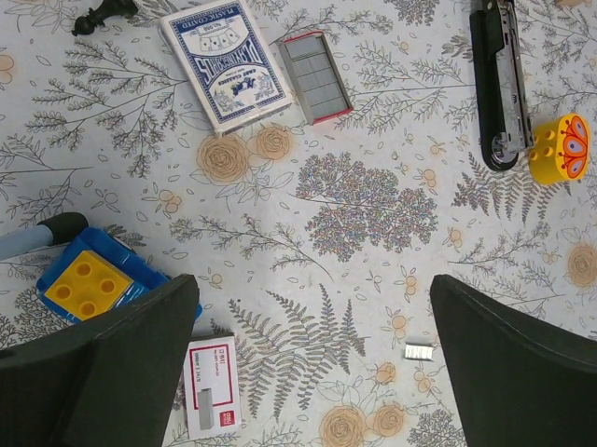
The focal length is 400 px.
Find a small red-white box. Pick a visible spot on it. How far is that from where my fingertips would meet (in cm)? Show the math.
Where the fingertips would meet: at (316, 278), depth ≈ 14.9 cm
Small red-white box: at (209, 365), depth ≈ 28.2 cm
Forward = object depth − fingertip depth = 28.2 − 14.9 = 13.3 cm
Right of the fingertips ≈ -7.8 cm
Down from the fingertips ≈ 7.9 cm
Total distance = √(forward² + right² + down²) = √(13.3² + (-7.8)² + 7.9²) = 17.3 cm
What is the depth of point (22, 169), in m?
0.27
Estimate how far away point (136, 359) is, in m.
0.10
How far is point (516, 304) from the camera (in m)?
0.38
